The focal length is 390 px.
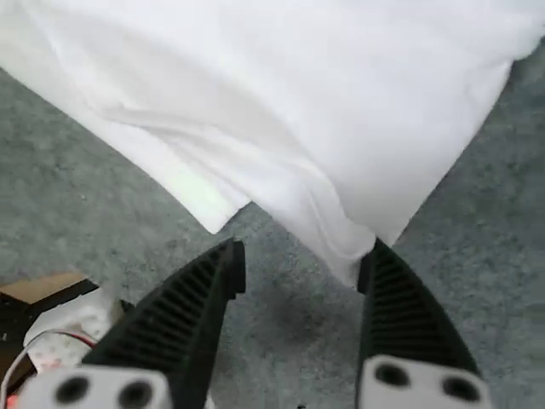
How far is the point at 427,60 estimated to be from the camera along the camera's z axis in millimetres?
117

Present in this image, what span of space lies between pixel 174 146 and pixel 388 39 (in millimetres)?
81

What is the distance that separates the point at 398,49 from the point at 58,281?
18.4 cm

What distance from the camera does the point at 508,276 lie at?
0.165 metres

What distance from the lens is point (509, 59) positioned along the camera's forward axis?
116 mm

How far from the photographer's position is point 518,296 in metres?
0.170

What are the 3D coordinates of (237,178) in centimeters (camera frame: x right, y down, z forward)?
(-1.1, -0.7, 13.8)

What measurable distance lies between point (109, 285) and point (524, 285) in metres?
0.186

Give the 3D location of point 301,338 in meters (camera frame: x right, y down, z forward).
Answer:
(0.017, 0.070, 0.196)

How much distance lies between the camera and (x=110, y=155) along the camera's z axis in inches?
5.99

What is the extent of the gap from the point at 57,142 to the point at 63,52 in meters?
0.038

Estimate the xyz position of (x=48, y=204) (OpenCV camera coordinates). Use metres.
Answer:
(-0.094, 0.002, 0.167)

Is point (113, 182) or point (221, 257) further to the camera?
point (113, 182)

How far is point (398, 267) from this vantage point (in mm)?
113

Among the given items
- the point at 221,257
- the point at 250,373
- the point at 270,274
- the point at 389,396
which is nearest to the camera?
the point at 389,396

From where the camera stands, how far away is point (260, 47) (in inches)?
4.73

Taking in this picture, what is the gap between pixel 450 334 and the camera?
0.087m

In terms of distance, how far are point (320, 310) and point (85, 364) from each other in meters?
0.124

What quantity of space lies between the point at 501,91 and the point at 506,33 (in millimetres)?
20

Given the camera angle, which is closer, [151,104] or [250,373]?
[151,104]

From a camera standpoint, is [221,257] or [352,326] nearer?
[221,257]

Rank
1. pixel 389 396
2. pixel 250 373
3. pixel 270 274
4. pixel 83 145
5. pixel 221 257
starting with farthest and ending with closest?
pixel 250 373 → pixel 270 274 → pixel 83 145 → pixel 221 257 → pixel 389 396

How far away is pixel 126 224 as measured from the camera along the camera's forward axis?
16.8 centimetres
